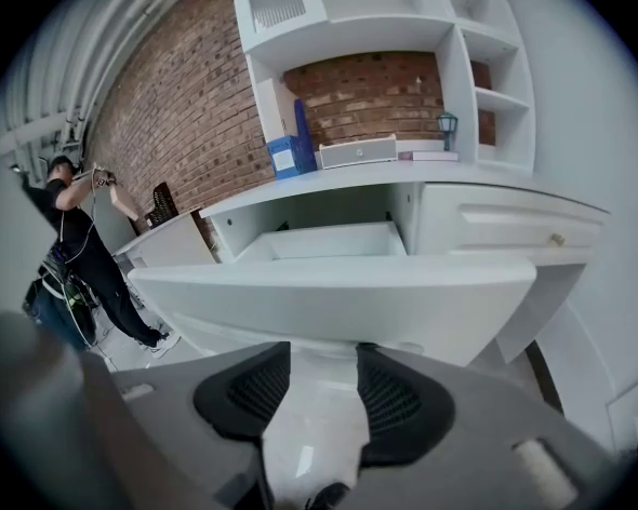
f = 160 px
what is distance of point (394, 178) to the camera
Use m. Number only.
0.186
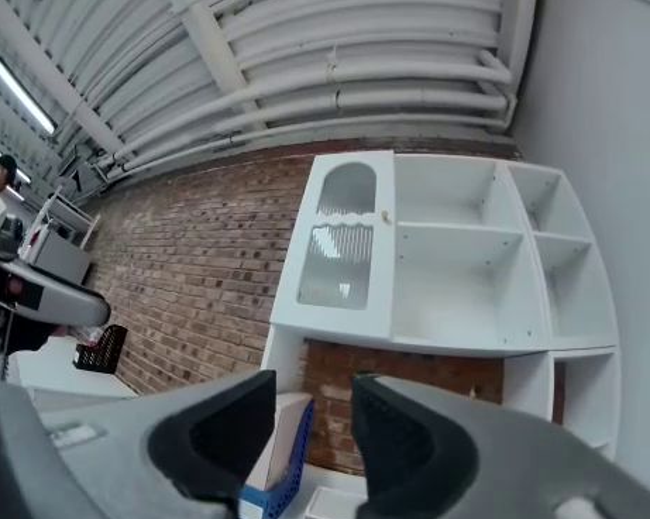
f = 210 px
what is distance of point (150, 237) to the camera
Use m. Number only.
1.331
